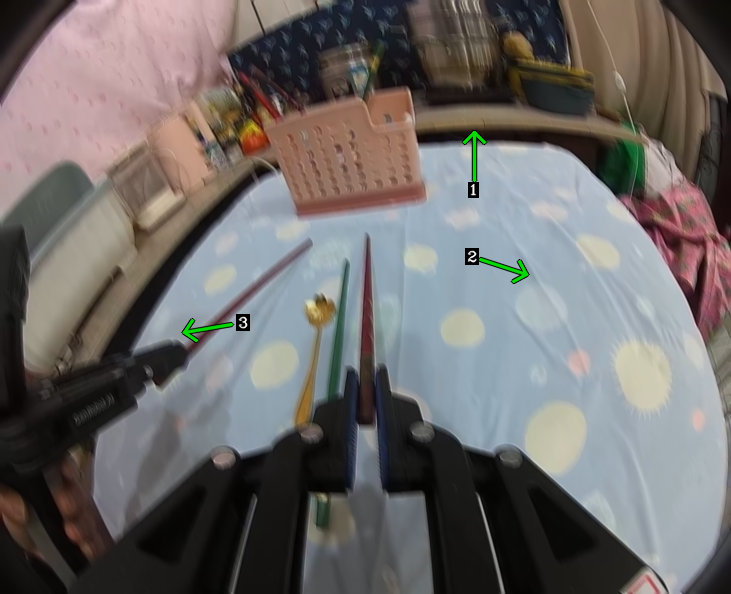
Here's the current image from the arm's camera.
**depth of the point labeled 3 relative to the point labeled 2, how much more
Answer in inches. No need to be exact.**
3 in

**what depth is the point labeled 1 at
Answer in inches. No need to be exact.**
21 in

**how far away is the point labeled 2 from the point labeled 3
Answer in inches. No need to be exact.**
15 in

